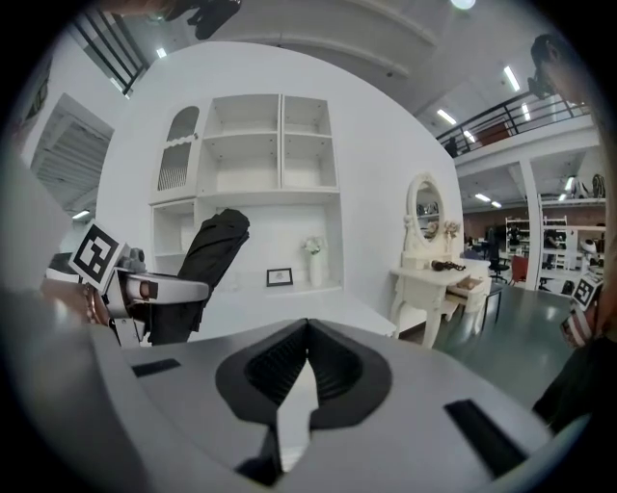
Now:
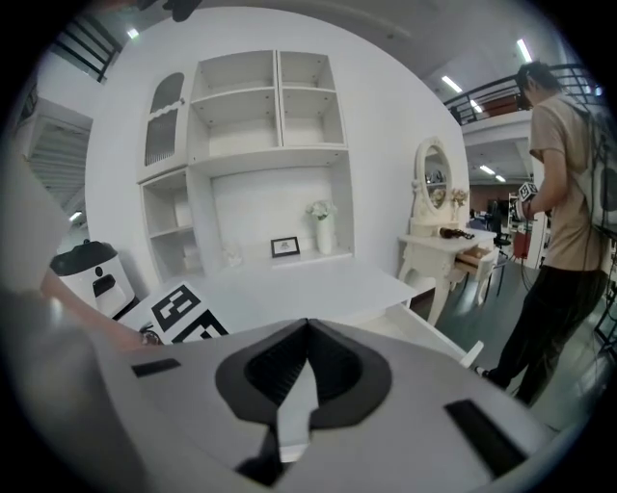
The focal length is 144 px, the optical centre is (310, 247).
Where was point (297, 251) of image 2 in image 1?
[290, 282]
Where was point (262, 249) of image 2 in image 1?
[258, 278]
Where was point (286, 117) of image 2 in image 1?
[287, 159]
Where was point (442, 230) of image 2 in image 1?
[434, 263]
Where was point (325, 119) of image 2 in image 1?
[322, 161]
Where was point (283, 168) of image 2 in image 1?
[283, 205]
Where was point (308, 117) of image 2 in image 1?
[307, 159]
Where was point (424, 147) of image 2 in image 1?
[416, 184]
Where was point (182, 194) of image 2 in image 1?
[189, 219]
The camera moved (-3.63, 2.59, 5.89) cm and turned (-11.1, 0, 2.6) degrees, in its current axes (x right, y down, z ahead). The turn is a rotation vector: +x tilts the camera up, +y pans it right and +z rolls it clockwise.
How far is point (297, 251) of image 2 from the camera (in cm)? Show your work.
Match in image 1: (290, 282)
Lens distortion: small
Corrected for the turn = (290, 282) rotated by (11.1, 0, -2.6) degrees = (291, 254)
Parallax in x = 291 − 297 = -6 px, too small to triangulate
Depth ≈ 79.6 cm
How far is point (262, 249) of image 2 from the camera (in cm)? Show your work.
Match in image 1: (258, 278)
Lens distortion: small
Corrected for the turn = (258, 278) rotated by (11.1, 0, -2.6) degrees = (260, 252)
Parallax in y = 252 − 249 = 3 px, too small to triangulate
Depth ≈ 81.9 cm
